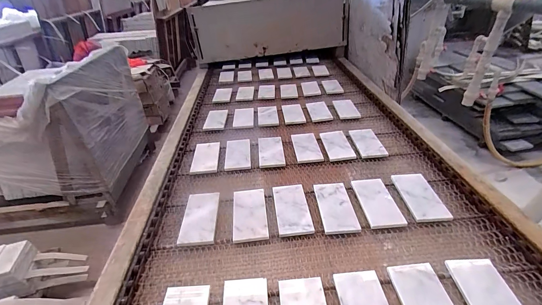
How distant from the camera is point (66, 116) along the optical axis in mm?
1302

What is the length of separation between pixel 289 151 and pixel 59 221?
1622mm

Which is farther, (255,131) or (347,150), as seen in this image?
(255,131)

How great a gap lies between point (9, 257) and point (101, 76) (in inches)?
40.52

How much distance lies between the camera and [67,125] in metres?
1.307

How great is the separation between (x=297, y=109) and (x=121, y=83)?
4.525ft

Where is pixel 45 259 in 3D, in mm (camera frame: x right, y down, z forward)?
(-995, 472, 1197)

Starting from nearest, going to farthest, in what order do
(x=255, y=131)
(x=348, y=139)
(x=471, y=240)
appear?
(x=471, y=240)
(x=348, y=139)
(x=255, y=131)

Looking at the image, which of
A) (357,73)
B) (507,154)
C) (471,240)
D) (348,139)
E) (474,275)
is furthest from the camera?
(507,154)

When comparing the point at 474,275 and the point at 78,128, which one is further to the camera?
the point at 78,128

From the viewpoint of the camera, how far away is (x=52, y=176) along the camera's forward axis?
150.0cm

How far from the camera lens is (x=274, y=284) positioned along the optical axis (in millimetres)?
517

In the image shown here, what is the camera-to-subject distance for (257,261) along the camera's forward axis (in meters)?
0.562

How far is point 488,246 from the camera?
56.4cm

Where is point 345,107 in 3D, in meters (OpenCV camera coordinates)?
(0.301, -0.183, 1.102)

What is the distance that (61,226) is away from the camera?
5.512ft

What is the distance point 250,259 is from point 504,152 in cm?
256.2

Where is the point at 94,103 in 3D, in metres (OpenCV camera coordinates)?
(-0.991, -0.278, 1.526)

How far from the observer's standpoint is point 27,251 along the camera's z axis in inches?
46.32

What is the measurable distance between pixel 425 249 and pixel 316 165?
358 mm

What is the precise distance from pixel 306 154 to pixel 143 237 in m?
0.501

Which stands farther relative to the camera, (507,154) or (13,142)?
(507,154)

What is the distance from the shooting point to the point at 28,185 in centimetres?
156.6
